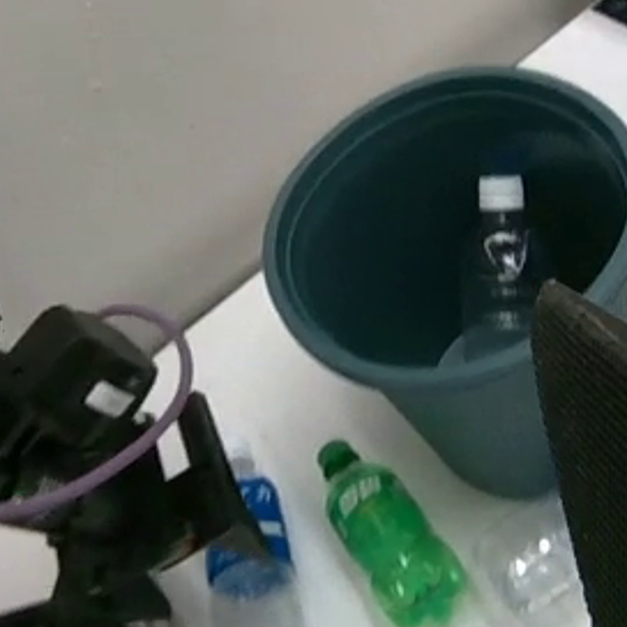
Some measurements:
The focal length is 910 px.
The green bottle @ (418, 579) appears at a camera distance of 59.0 centimetres.
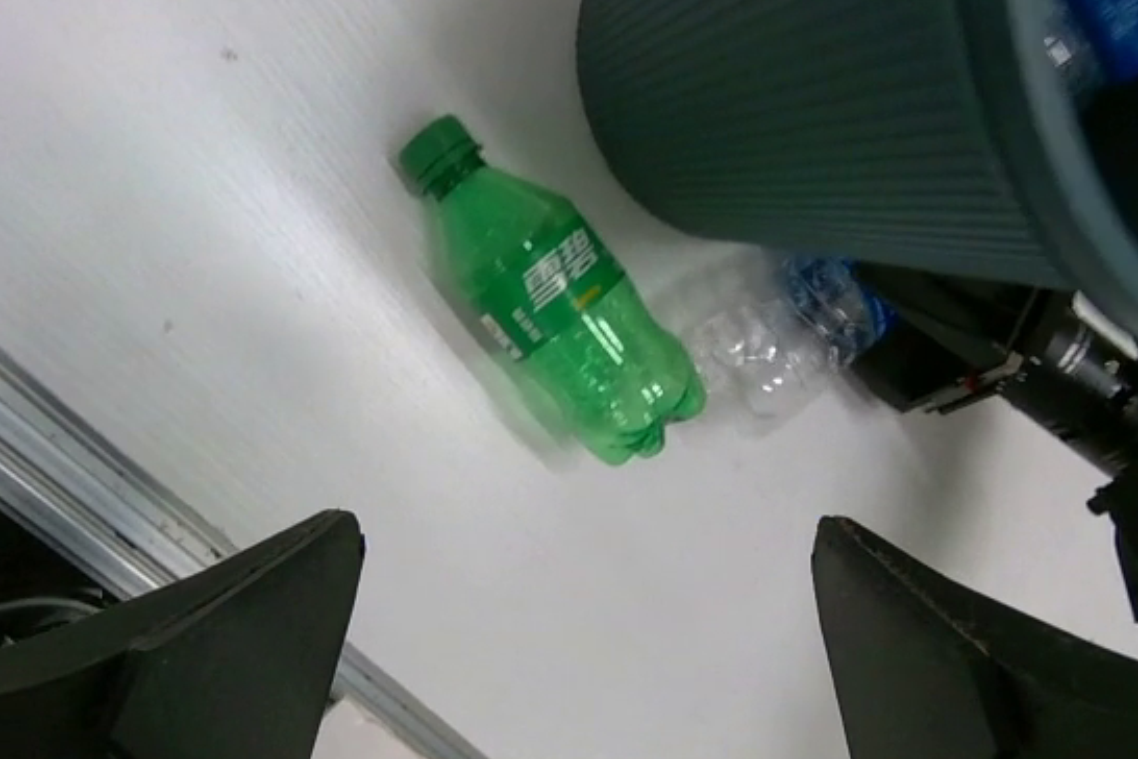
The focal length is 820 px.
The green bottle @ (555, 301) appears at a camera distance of 32.1 centimetres.
